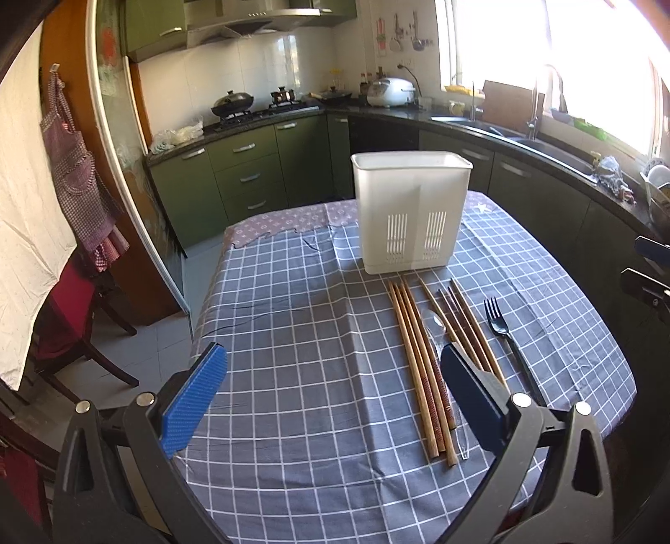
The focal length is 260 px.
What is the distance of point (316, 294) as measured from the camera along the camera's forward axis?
0.345 meters

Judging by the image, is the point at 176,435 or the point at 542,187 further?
the point at 542,187

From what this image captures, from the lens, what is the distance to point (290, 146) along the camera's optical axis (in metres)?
1.625

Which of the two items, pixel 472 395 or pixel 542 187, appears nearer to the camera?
pixel 472 395

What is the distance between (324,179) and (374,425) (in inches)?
76.21

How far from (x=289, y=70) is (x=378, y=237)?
221.4 cm

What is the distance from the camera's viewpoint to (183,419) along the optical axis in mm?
67

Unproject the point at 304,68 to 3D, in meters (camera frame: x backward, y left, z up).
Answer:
(-1.718, 0.247, 1.802)

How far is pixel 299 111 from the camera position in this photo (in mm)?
1501

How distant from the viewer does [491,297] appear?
306 millimetres

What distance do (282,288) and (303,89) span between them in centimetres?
222.0

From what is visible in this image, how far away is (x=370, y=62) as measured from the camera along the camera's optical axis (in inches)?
59.64

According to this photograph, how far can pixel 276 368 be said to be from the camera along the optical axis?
0.871 ft

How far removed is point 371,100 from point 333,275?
1.571 meters

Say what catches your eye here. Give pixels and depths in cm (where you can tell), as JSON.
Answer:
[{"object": "white two-compartment utensil holder", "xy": [413, 211], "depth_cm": 29.4}, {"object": "clear plastic spoon", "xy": [438, 331]}, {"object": "checked tablecloth", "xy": [302, 335], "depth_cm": 29.7}, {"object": "red chair", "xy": [71, 318]}, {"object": "black plastic fork", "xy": [509, 339], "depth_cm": 24.8}]

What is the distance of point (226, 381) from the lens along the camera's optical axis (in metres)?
0.256

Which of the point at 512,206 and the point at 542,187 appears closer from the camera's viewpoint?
the point at 542,187

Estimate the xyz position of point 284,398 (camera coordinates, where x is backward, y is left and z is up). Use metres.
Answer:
(-0.239, 0.049, -0.127)
